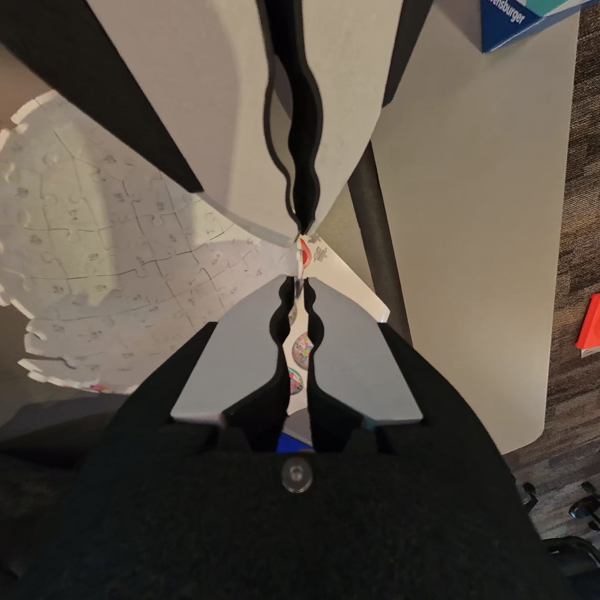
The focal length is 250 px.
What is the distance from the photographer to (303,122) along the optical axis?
0.076 meters

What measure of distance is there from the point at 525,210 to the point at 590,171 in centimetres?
117.0

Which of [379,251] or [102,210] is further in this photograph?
[379,251]

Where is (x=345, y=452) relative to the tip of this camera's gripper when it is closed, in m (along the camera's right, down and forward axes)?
(0.011, 0.044, -0.087)

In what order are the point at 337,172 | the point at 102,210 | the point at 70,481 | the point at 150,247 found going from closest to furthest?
1. the point at 337,172
2. the point at 102,210
3. the point at 150,247
4. the point at 70,481

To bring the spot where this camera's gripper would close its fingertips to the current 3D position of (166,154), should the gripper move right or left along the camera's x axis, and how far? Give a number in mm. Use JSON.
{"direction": "left", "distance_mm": 30}

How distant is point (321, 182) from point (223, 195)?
1.35 inches

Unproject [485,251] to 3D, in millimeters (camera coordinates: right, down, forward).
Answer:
(169, -45, 230)

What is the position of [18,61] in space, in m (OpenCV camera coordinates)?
(-0.156, -0.132, 0.139)

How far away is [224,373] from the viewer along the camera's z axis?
0.074 meters

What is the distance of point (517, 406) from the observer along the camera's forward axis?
325 millimetres

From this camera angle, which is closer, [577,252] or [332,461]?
[332,461]

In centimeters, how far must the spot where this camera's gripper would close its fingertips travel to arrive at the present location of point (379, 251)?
10.5

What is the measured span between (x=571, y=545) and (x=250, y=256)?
2261 mm

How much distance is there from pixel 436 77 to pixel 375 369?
0.210 metres

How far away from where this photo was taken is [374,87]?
0.070 m

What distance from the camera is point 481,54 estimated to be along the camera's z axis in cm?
17.1

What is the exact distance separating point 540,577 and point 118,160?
0.639 ft

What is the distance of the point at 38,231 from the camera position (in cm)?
11.4

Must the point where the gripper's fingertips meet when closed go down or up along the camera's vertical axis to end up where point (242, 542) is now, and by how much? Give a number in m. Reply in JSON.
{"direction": "down", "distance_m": 0.050}

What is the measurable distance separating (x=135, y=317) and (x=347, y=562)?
16.0 centimetres

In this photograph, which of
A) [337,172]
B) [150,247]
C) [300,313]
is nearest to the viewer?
[337,172]

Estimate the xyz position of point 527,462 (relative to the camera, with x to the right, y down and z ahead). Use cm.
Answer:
(146.6, 104.2, 161.9)

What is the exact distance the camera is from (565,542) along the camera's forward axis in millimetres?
1313

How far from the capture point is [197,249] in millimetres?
181

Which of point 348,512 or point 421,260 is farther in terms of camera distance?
point 421,260

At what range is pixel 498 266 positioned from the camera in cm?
23.9
